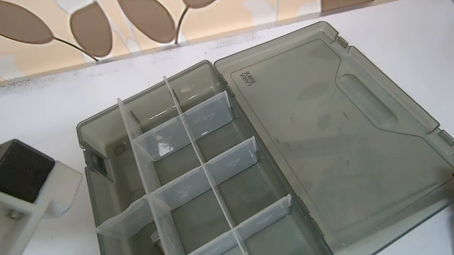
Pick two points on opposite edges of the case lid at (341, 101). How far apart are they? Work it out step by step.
Real span: about 30.9 cm
Endpoints: (297, 31), (418, 223)
Apparent span = sqrt((418 - 297)^2 + (223 - 31)^2) = 227 px
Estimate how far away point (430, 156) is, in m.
0.29
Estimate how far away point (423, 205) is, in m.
0.27
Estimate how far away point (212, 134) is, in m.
0.35
